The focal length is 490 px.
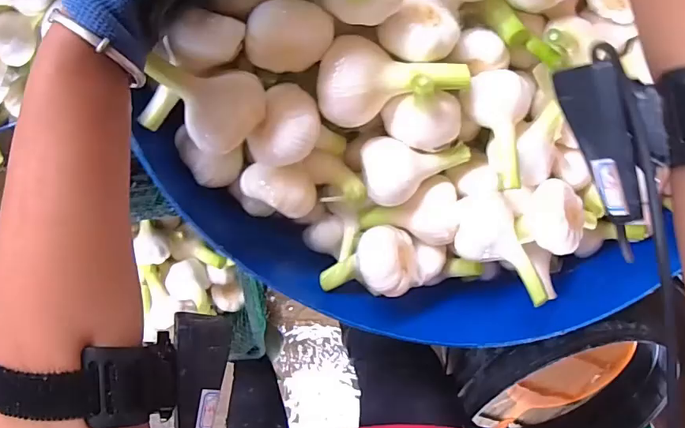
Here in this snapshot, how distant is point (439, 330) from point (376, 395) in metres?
0.178

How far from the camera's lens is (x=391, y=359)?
0.569 meters

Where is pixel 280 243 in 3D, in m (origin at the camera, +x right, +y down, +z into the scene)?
(-0.051, 0.024, 0.399)

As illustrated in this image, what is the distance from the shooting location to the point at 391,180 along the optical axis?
1.118 ft

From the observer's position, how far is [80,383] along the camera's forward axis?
0.172 m

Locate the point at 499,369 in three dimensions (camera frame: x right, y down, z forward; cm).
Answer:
(19.3, 18.5, 54.6)

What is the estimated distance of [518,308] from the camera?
16.95 inches

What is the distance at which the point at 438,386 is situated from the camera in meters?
0.498

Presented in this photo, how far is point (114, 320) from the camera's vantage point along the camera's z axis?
0.634ft

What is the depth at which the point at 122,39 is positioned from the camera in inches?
7.81

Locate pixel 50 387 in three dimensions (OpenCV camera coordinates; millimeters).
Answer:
(-121, 66, 164)

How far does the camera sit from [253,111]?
11.55 inches

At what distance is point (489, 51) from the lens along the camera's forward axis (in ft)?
1.085
